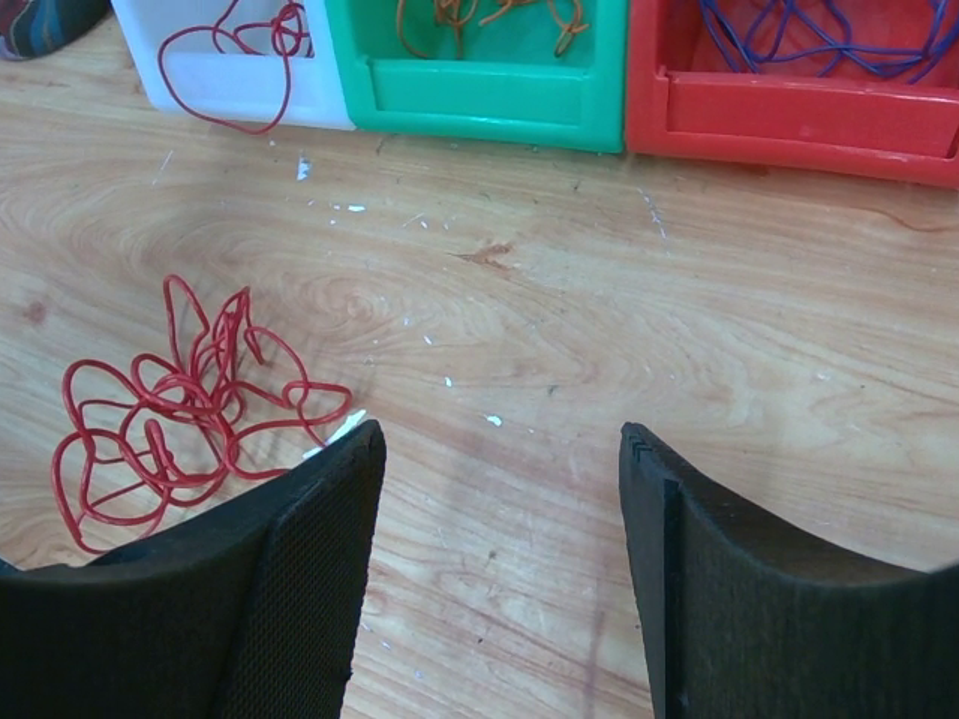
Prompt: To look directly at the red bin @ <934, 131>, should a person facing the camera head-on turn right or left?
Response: left

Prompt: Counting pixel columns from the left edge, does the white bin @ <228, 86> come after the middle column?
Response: no

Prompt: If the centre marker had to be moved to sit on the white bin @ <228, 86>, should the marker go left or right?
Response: left

